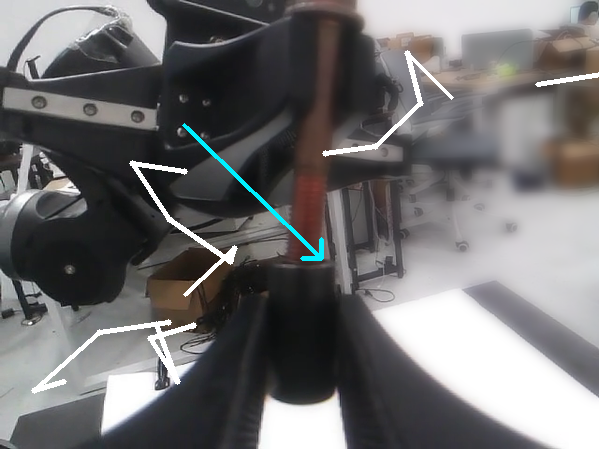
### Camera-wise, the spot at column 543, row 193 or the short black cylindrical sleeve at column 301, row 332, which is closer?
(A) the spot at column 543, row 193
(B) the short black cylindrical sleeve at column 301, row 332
B

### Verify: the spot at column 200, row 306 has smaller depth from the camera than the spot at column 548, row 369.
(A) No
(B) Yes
A

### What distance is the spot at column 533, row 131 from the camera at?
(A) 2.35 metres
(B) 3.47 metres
B

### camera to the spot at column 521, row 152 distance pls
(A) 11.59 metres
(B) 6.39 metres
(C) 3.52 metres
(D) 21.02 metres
C

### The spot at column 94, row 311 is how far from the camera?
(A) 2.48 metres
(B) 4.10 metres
A

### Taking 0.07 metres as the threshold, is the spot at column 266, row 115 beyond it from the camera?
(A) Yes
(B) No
A

